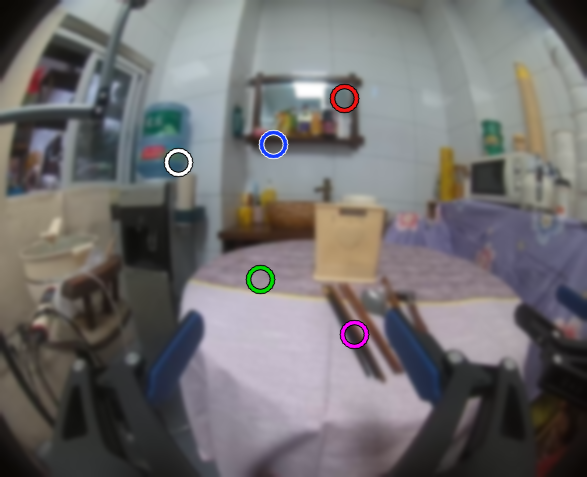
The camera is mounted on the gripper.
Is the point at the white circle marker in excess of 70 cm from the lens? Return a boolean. True
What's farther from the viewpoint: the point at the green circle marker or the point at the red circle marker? The point at the red circle marker.
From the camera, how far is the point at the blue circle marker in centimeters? ~140.0 cm.
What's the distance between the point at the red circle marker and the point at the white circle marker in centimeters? ~115.7 cm.
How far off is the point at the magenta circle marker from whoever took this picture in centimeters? ~26.2 cm.
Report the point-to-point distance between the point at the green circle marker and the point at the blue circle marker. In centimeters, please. ~120.5 cm.
